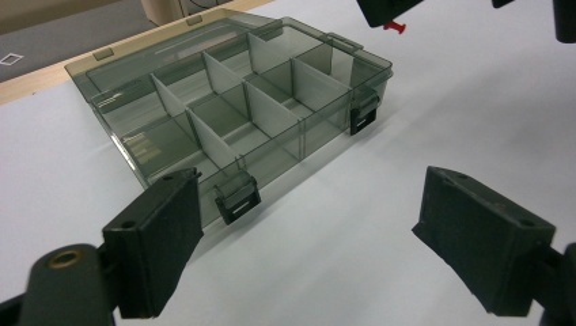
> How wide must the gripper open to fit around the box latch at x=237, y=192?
26 mm
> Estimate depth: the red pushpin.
191 mm
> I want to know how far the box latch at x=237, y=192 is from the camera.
173 mm
